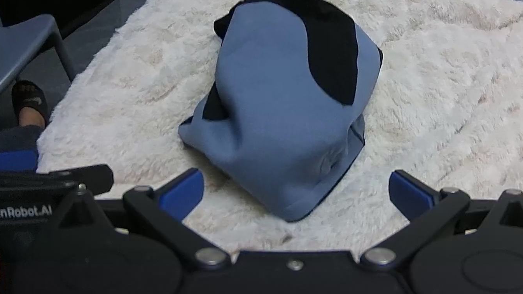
Q: I'm curious how wide the blue garment at x=280, y=119 is. Roughly is fine.
A: Around 224 millimeters across.
Q: Compare the blue garment at x=280, y=119 with the cream fleece blanket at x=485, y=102: which one is closer to the camera?
A: That's the blue garment.
Q: In three-dimensional space, how far apart are the cream fleece blanket at x=485, y=102 and the blue garment at x=280, y=119? Roughly is fine.
A: Around 386 millimeters, point to point.
